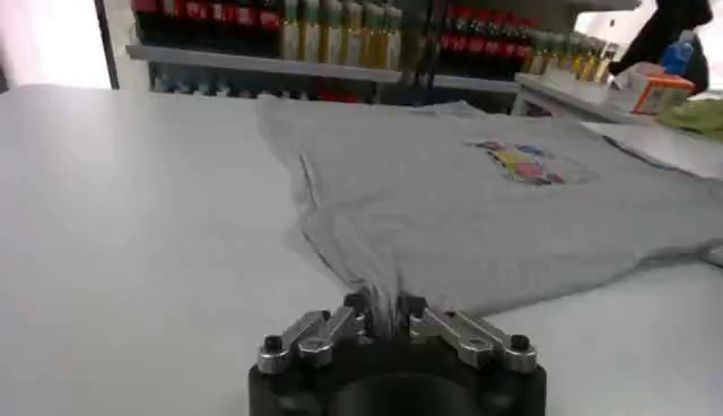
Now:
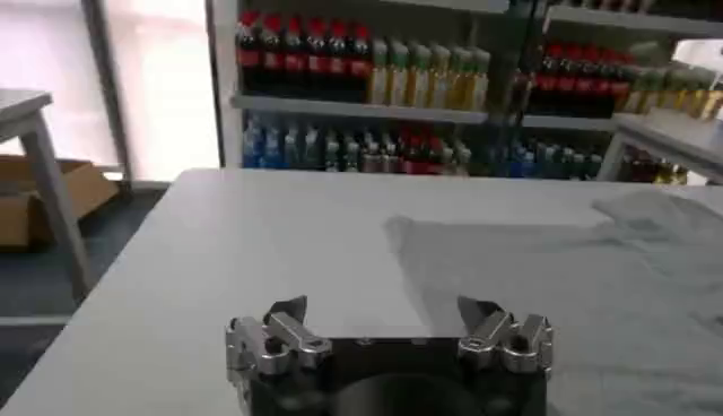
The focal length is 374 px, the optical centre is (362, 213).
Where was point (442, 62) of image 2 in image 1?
[354, 17]
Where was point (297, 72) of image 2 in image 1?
[201, 22]
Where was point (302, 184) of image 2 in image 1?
[166, 104]
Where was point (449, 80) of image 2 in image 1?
[362, 37]
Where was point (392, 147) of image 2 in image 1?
hidden
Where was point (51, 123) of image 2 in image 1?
out of view
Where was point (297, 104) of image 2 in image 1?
[203, 56]
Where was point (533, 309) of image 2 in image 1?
[367, 195]
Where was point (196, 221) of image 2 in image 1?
[21, 125]
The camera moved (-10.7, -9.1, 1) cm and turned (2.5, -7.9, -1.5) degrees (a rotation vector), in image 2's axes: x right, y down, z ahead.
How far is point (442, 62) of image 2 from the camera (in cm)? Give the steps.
Match in image 1: (354, 17)
Lens distortion: small
Corrected for the turn = (354, 17) rotated by (-2.5, 7.9, 1.5) degrees = (410, 37)
Disparity in x = 410 - 442 = -32 px
Pixels from centre = 410 - 362 = 48 px
Depth = (focal length × move right - pixels from centre × move ahead) / disparity = (374 × (-10.7) - 48 × 1) / (-32) = (-4001.8 - 48) / (-32) = -4049.8 / (-32) = 126.6 cm
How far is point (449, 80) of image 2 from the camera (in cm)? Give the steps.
Match in image 1: (362, 37)
Lens distortion: small
Corrected for the turn = (362, 37) rotated by (-2.5, 7.9, 1.5) degrees = (418, 56)
Disparity in x = 418 - 449 = -31 px
Pixels from centre = 418 - 362 = 56 px
Depth = (focal length × move right - pixels from centre × move ahead) / disparity = (374 × (-10.7) - 56 × 1) / (-31) = (-4001.8 - 56) / (-31) = -4057.8 / (-31) = 130.9 cm
